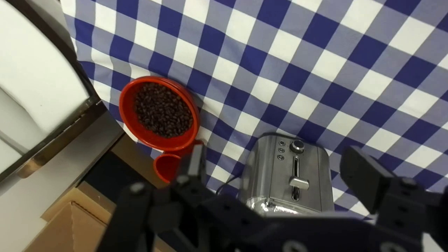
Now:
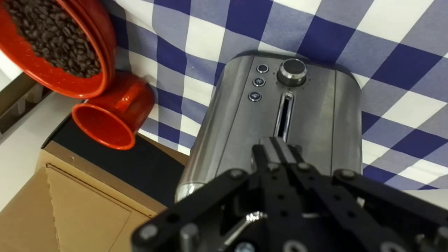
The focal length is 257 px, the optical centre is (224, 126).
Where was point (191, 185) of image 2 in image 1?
[258, 198]
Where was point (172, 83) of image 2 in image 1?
[218, 145]
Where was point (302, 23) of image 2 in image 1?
[301, 122]
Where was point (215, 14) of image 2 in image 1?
[256, 112]
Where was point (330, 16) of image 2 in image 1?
[315, 121]
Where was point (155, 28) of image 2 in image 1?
[220, 115]
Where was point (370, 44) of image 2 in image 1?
[333, 135]
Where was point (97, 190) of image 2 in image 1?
hidden
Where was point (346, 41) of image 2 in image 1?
[321, 133]
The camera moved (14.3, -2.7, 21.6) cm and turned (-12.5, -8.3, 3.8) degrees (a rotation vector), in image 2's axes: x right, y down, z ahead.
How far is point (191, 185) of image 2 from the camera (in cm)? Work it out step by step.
Same point in image 1: (258, 198)
Lens distortion: small
Without the rotation = (258, 198) rotated by (12.5, 8.3, -3.8) degrees = (298, 138)
Disparity in x = 298 - 191 = 107 px
Pixels from centre = 298 - 224 = 74 px
Depth = (focal length * move right - pixels from centre * move ahead) / disparity = (257 * 14.3 - 74 * 21.6) / 107 = (3675.1 - 1598.4) / 107 = 2076.7 / 107 = 19.4 cm
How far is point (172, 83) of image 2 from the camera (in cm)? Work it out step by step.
Same point in image 1: (218, 145)
Lens distortion: small
Without the rotation = (218, 145) rotated by (12.5, 8.3, -3.8) degrees = (255, 88)
Disparity in x = 255 - 172 = 83 px
Pixels from centre = 255 - 224 = 31 px
Depth = (focal length * move right - pixels from centre * move ahead) / disparity = (257 * 14.3 - 31 * 21.6) / 83 = (3675.1 - 669.6) / 83 = 3005.5 / 83 = 36.2 cm
